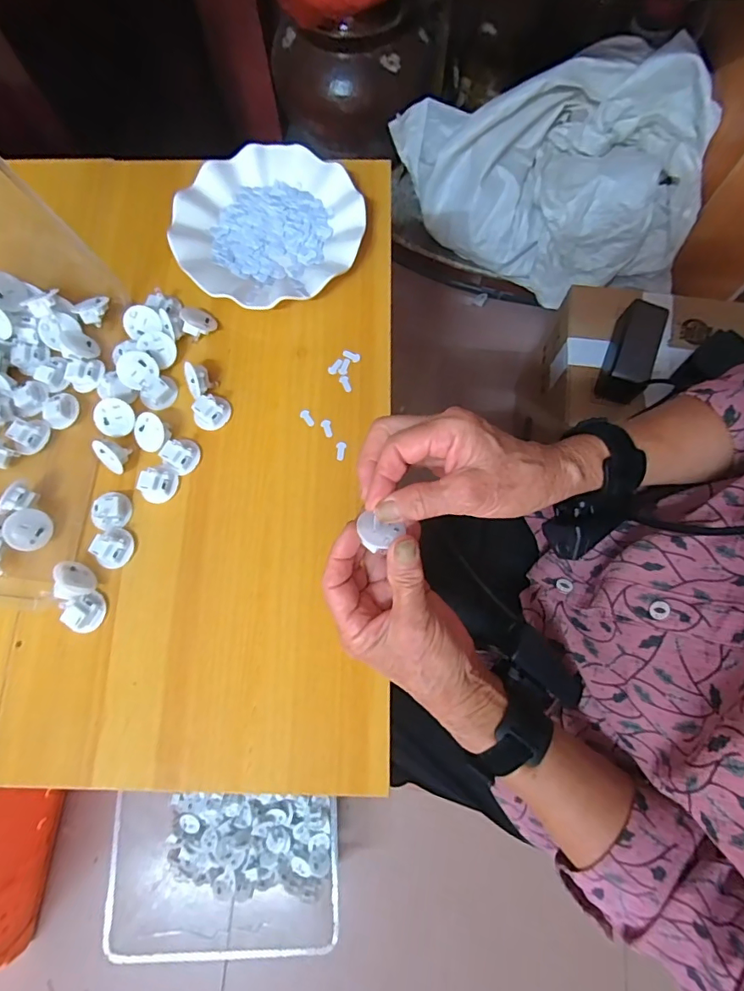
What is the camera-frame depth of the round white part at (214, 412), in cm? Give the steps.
Opposite edges: (191, 409), (232, 409)
Physical size across the view ~ 3.6 cm
Size in the image = 232 - 191 = 41 px
Focal length ~ 480 px
Depth = focal length * physical size / size in the image = 480 * 3.6 / 41 = 42.1 cm
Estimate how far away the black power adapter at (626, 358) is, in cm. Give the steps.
Opposite edges: (650, 302), (616, 403)
Physical size across the view ~ 14.5 cm
Size in the image = sqrt((650 - 616)**2 + (403 - 302)**2) = 107 px
Depth = focal length * physical size / size in the image = 480 * 14.5 / 107 = 65.0 cm
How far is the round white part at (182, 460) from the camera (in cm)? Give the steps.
Opposite edges: (166, 442), (197, 467)
Physical size across the view ~ 3.4 cm
Size in the image = sqrt((197 - 166)**2 + (467 - 442)**2) = 40 px
Depth = focal length * physical size / size in the image = 480 * 3.4 / 40 = 40.8 cm
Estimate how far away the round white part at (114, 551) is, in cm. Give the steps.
Opposite edges: (87, 549), (135, 549)
Physical size across the view ~ 3.8 cm
Size in the image = 135 - 87 = 48 px
Depth = focal length * physical size / size in the image = 480 * 3.8 / 48 = 38.0 cm
